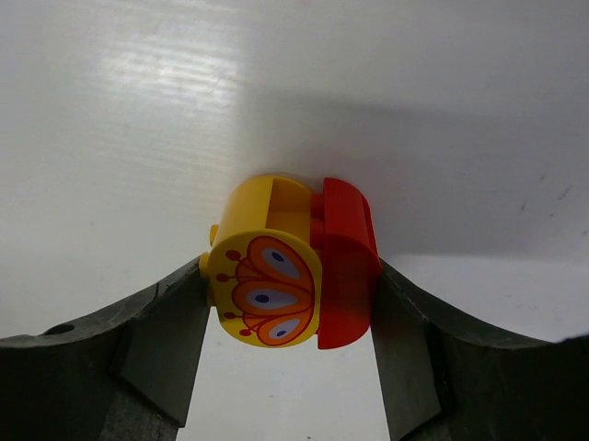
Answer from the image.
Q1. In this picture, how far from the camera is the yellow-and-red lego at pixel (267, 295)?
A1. It's about 124 millimetres away.

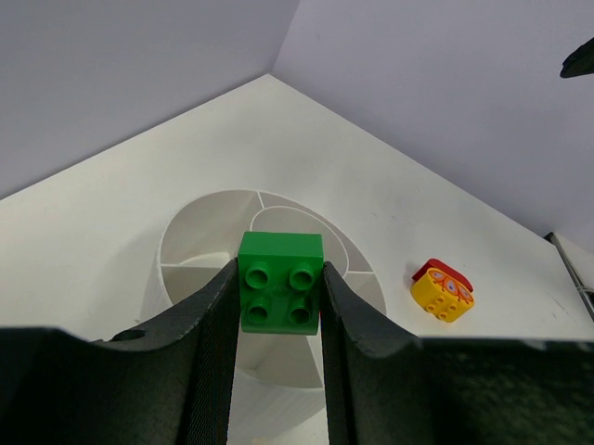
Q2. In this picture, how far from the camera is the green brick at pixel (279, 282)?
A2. It's about 135 millimetres away.

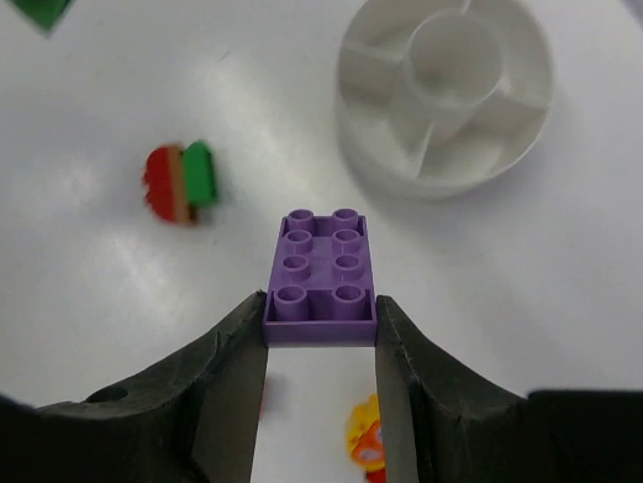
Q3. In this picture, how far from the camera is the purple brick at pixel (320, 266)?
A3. It's about 154 millimetres away.

